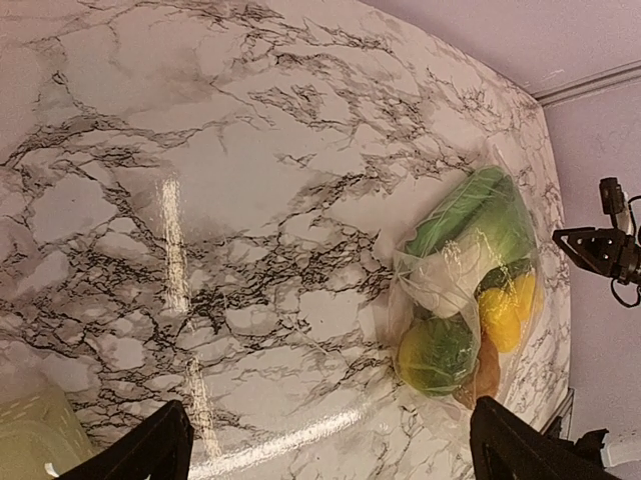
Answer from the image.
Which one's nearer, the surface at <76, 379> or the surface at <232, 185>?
surface at <76, 379>
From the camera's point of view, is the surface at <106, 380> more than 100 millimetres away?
Yes
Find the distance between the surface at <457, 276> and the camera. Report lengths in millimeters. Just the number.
290
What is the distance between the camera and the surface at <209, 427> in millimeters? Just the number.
204
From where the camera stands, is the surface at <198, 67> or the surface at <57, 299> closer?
surface at <57, 299>
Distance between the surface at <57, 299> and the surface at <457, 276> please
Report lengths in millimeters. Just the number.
311
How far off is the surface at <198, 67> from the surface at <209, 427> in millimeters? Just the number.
264
